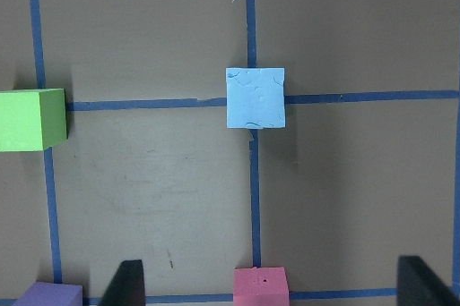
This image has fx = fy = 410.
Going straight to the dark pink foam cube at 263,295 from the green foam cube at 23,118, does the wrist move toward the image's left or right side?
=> Right
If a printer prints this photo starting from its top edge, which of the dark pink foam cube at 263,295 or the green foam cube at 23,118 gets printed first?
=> The green foam cube
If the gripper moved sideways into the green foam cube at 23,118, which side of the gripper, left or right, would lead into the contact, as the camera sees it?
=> Left
